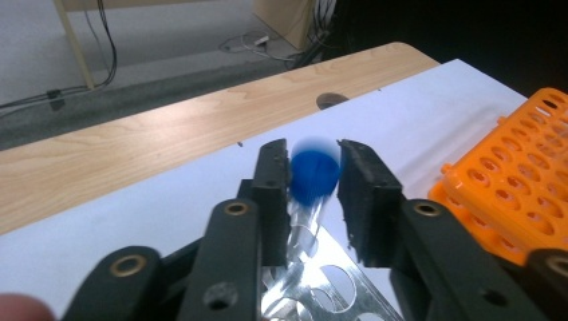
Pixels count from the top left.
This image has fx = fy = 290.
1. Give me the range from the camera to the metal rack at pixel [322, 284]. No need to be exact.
Around 0.10 m.
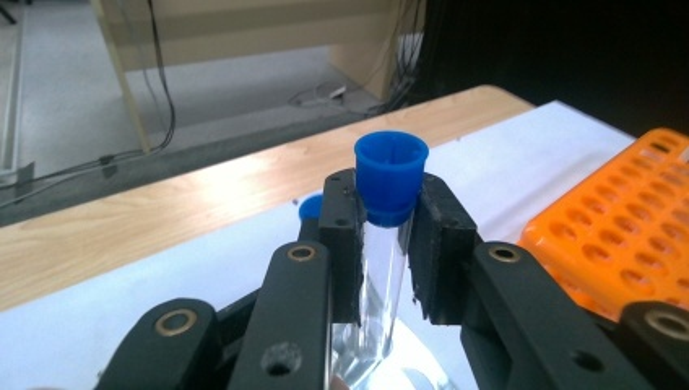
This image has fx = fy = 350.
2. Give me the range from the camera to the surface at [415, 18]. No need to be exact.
Around 1.61 m.
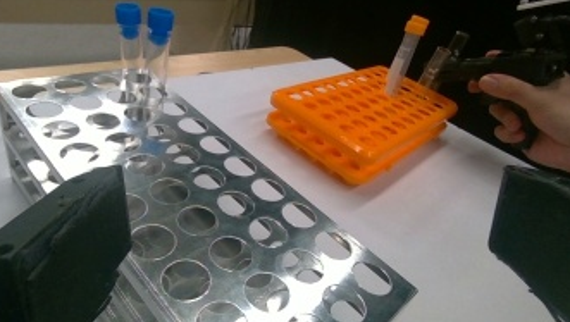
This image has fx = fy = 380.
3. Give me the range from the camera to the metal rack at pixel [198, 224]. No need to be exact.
Around 0.17 m.
